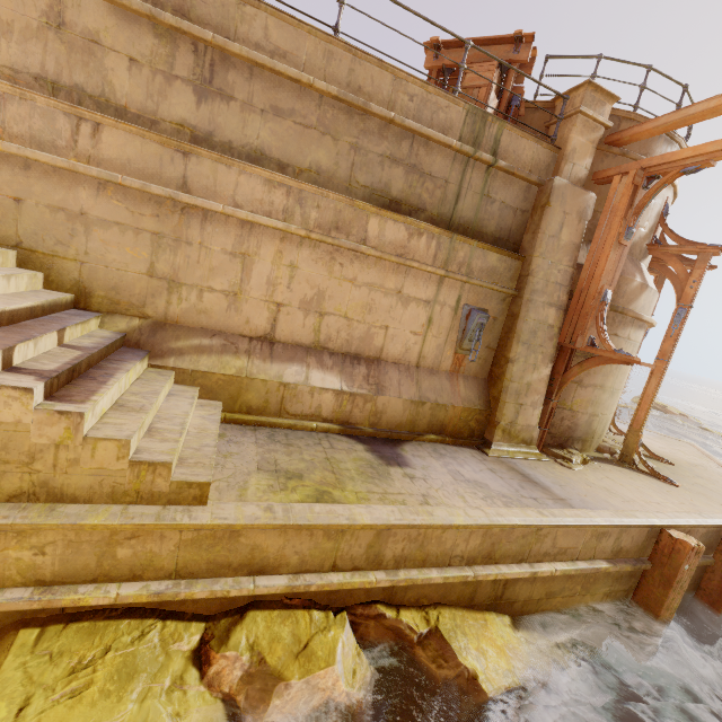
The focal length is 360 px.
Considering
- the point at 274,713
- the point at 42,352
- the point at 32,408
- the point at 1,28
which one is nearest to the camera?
the point at 32,408

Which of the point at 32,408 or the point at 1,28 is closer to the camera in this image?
the point at 32,408

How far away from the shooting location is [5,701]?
2672 millimetres

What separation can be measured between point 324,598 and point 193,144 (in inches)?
237

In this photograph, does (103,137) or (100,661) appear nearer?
(100,661)

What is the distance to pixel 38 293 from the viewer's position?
4500mm

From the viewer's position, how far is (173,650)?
10.9 feet

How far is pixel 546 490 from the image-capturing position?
5.92 m

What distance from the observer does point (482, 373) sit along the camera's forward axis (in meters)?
7.43

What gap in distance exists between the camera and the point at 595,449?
8.84 meters

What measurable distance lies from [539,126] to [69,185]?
8487 millimetres

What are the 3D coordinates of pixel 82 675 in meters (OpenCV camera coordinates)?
(-2.26, 2.55, 2.93)

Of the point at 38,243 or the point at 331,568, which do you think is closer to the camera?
the point at 331,568

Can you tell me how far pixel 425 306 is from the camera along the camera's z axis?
262 inches

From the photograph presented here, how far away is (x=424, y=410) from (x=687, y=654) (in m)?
6.34

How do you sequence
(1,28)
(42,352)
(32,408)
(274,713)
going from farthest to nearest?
(1,28) > (42,352) > (274,713) > (32,408)

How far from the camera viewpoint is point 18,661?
2.87 meters

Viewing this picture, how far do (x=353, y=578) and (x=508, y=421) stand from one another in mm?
4467

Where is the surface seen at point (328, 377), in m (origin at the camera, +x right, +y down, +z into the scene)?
(-0.54, 0.28, 6.11)

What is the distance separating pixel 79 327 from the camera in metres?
4.43

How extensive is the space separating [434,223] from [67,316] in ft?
18.8

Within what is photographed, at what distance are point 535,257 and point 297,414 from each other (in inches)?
207

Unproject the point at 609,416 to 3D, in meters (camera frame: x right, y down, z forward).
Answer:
(6.06, 1.36, 8.80)
